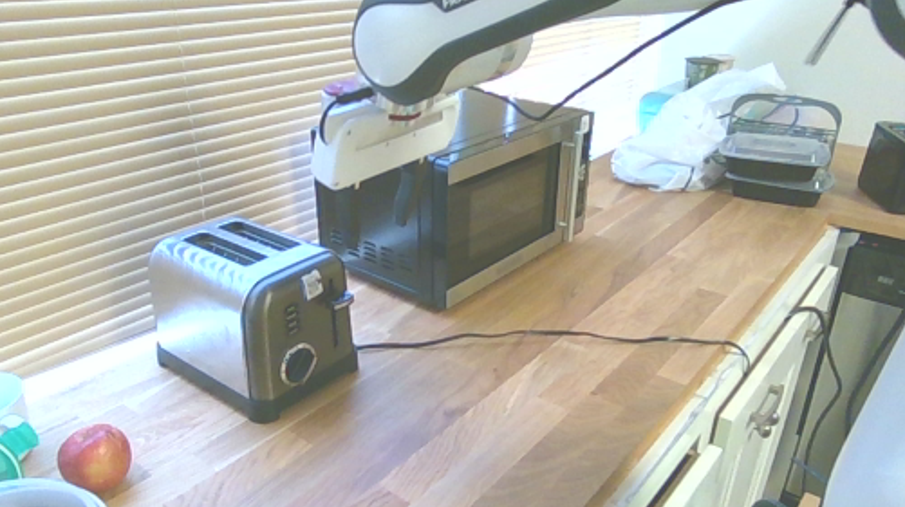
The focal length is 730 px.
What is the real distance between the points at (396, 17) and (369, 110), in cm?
17.2
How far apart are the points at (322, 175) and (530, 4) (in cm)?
30.4
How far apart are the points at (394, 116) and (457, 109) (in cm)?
10.6
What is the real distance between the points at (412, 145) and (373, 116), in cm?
8.6
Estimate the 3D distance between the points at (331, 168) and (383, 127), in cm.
7.7
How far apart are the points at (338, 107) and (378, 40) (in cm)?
13.7
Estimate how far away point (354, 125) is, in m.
0.726
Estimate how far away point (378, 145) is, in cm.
77.0
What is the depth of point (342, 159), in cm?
73.7
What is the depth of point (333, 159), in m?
0.731
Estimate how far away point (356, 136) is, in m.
0.736
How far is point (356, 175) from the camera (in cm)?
76.7
